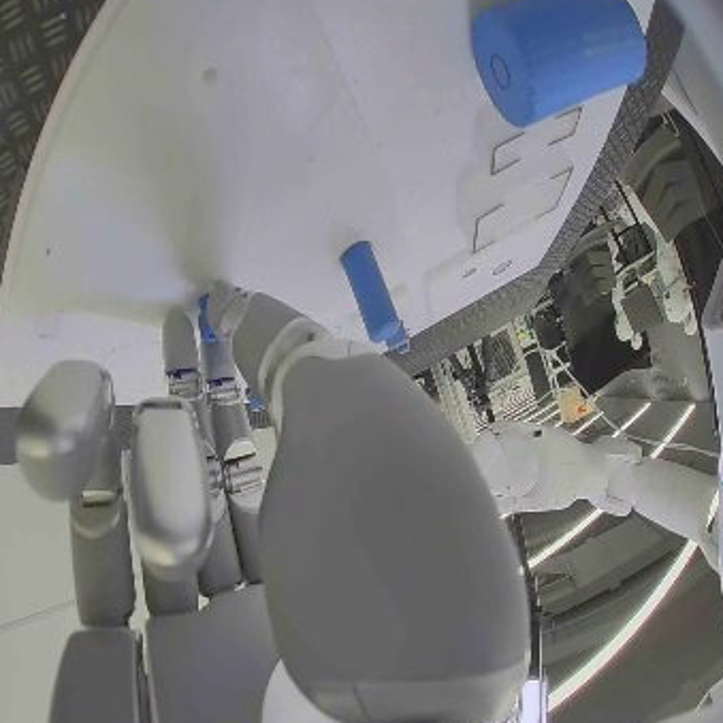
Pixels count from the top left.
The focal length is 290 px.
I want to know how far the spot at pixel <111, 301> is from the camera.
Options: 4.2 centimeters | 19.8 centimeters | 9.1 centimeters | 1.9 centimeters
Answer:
9.1 centimeters
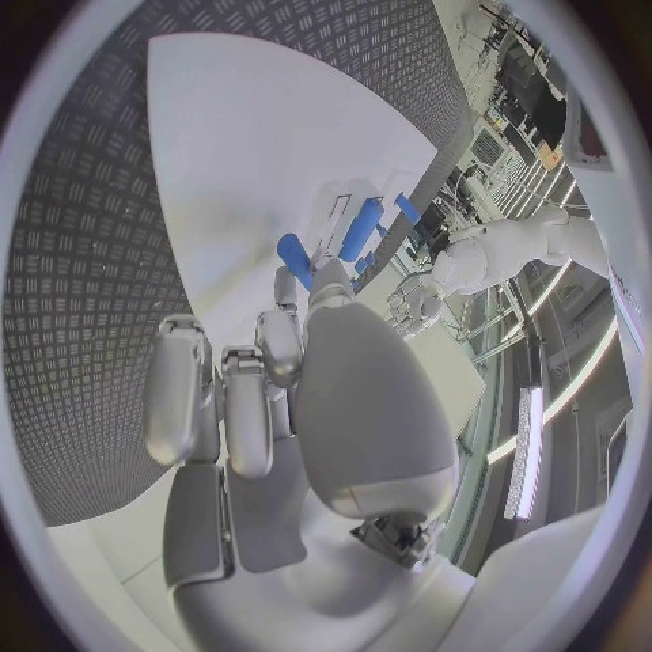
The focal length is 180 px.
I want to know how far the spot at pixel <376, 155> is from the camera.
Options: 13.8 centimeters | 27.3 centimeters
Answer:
13.8 centimeters
